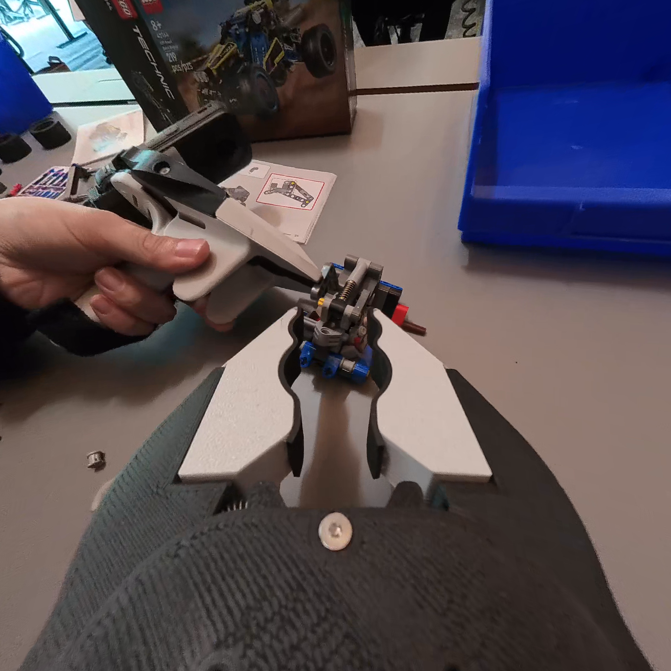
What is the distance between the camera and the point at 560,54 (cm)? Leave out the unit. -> 29.9
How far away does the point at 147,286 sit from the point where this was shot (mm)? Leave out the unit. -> 172
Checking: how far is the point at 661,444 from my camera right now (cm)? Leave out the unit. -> 14.0
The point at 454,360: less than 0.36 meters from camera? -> yes
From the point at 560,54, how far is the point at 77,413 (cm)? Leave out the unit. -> 55.6
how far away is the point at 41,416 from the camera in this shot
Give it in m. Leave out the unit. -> 0.198
